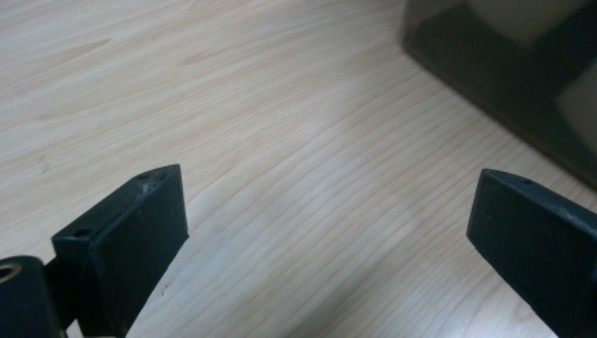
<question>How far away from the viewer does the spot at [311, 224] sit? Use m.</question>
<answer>0.147 m</answer>
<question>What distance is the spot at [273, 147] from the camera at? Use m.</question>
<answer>0.170 m</answer>
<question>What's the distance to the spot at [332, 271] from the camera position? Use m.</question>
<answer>0.136 m</answer>
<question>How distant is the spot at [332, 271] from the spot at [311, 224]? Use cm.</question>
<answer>2.4 cm</answer>
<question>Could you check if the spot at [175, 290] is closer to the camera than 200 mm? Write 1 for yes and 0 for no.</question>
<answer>1</answer>
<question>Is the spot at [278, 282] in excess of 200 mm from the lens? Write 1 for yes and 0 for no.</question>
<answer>0</answer>
